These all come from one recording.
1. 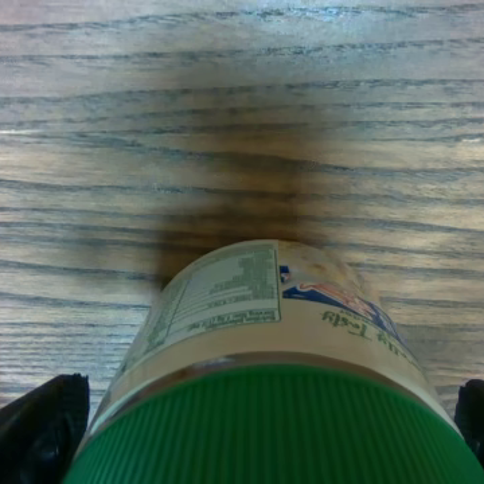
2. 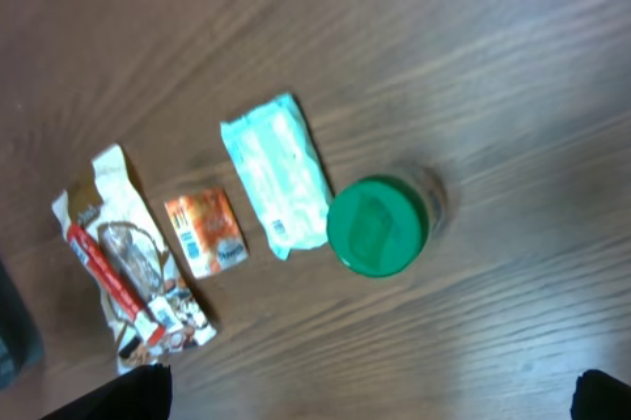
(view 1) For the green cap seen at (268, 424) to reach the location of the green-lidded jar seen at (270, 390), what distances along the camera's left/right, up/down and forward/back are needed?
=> 0.0 centimetres right / 0.3 centimetres up / 0.4 centimetres forward
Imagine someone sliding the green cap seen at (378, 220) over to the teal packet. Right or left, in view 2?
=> left
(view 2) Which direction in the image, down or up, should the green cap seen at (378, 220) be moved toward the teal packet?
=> up
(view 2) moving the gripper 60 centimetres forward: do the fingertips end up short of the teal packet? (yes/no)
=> no
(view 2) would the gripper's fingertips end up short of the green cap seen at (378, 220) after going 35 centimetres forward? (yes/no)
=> no
